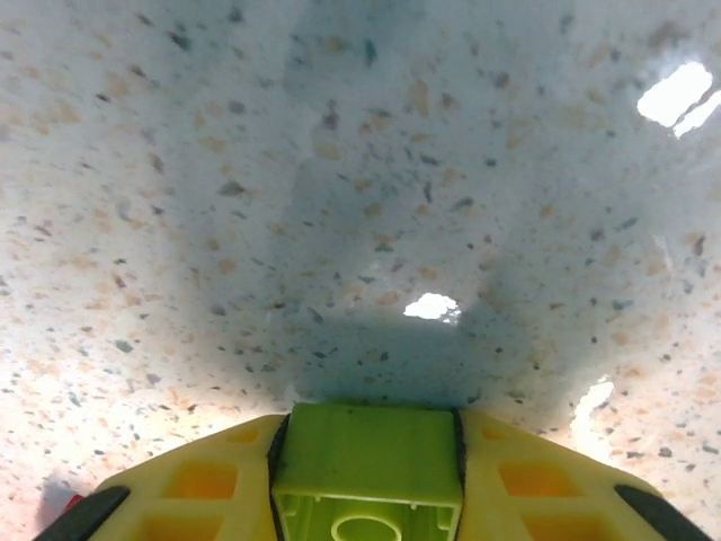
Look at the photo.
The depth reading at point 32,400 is 12 centimeters.
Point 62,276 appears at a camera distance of 9 centimeters.
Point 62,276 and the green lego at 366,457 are 7 centimeters apart.
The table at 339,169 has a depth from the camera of 7 centimeters.
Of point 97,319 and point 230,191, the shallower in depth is point 230,191.
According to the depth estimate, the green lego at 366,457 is 8 centimeters from the camera.
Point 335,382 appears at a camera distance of 9 centimeters.
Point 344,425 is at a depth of 9 centimeters.
